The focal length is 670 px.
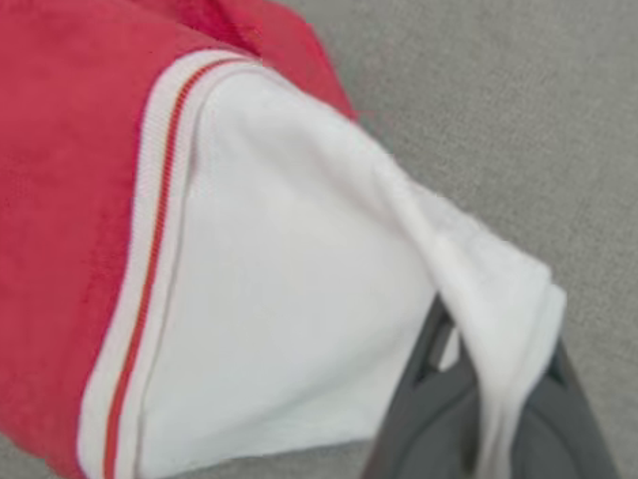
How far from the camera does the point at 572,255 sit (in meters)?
0.290

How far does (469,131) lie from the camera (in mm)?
317

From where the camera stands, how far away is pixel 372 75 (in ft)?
1.085

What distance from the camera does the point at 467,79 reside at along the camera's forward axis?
0.330 meters

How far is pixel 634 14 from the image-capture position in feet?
1.172

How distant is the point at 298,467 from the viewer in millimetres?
267

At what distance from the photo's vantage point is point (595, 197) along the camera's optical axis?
302mm

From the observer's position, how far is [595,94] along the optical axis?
327 millimetres

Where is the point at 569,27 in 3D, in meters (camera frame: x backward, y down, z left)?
(-0.348, -0.118, -0.136)

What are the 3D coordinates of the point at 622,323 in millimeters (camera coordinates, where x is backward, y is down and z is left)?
(-278, 38, -135)

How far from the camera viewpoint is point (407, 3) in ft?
1.157
